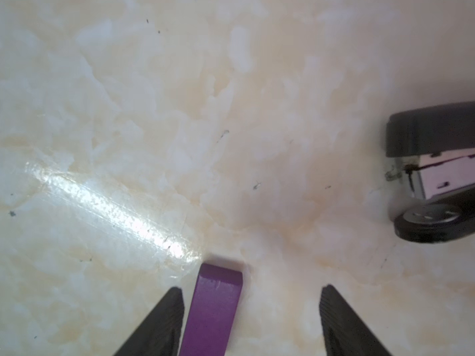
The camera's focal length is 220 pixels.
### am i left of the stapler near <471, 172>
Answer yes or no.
yes

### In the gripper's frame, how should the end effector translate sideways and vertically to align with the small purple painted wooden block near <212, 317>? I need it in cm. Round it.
2cm left, 5cm down

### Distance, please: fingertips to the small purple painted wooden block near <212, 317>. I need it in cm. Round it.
6cm

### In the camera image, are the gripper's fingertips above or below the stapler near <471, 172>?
below

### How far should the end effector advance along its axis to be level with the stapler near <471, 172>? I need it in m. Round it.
0.06m

